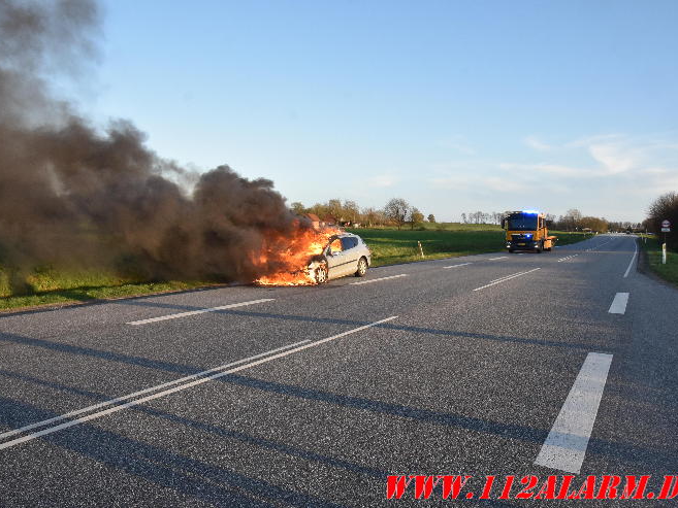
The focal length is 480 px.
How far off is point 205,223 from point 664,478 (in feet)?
43.0

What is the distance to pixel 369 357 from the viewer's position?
5978 mm

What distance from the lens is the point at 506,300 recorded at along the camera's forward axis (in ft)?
35.6

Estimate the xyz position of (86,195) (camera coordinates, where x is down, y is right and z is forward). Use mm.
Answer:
(-1818, -7825, 14700)

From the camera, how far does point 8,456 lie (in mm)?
3364

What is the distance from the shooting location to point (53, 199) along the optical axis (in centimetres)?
1472

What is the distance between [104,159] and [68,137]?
121 cm

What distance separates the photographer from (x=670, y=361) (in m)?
5.87

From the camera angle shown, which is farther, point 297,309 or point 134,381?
point 297,309

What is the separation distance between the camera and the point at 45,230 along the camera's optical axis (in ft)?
47.9

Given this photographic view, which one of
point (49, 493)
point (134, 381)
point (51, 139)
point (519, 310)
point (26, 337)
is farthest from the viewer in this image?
point (51, 139)

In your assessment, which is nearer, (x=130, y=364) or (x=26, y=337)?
(x=130, y=364)

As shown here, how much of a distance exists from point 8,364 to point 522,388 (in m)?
5.77

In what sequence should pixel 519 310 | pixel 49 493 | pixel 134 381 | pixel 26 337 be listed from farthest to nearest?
1. pixel 519 310
2. pixel 26 337
3. pixel 134 381
4. pixel 49 493

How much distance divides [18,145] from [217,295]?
8660mm

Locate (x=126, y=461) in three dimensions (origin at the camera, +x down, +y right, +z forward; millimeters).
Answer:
(1439, -1475, 3296)

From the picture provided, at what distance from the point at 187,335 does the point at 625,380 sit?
18.8ft

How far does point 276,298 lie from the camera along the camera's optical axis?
11.2m

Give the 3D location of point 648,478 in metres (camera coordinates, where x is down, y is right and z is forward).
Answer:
(1.46, 2.01, 3.11)

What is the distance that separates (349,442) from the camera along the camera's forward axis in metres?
3.57

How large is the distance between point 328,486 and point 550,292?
10934 mm

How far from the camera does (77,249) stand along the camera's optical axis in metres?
15.0

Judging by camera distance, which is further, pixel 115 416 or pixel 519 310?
pixel 519 310
